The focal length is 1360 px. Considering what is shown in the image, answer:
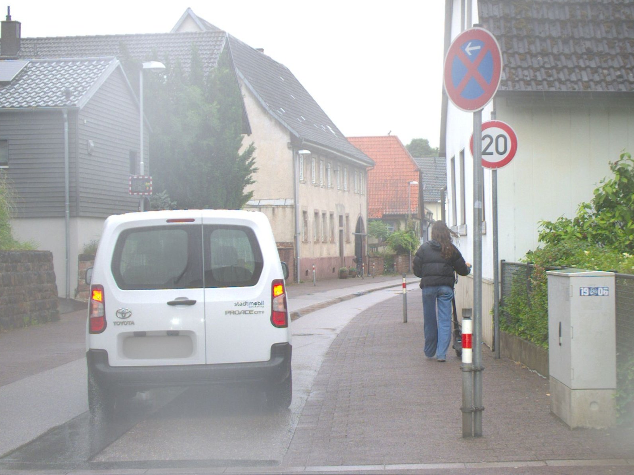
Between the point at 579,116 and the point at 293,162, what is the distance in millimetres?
48024

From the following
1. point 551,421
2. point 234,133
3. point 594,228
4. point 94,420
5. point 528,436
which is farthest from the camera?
point 234,133

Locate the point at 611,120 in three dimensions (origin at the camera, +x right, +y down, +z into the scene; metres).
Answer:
(3.81, -1.50, 17.53)

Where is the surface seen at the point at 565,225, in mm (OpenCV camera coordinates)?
(3197, -159, 17475)

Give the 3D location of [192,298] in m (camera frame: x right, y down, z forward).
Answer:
(-1.02, 0.50, 11.17)

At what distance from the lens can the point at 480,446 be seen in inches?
359

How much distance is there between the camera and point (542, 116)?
1750 cm

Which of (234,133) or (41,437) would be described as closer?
(41,437)

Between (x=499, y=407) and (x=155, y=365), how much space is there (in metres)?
2.87

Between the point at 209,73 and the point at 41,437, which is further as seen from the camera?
the point at 209,73

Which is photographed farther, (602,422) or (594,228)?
(594,228)

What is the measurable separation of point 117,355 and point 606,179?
27.9 ft

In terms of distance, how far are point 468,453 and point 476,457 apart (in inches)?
4.2

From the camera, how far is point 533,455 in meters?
8.55

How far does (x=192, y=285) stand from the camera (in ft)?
36.7

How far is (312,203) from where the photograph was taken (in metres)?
66.4

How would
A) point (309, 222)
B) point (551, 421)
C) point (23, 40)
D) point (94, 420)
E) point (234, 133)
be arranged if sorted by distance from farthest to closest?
1. point (309, 222)
2. point (23, 40)
3. point (234, 133)
4. point (94, 420)
5. point (551, 421)

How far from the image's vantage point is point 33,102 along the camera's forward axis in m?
35.7

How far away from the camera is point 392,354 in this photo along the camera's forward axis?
1834 centimetres

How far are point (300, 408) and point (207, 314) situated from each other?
42.3 inches

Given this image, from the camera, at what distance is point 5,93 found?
122 feet

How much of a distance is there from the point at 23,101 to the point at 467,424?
28.0 metres

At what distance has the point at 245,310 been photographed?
1122 cm
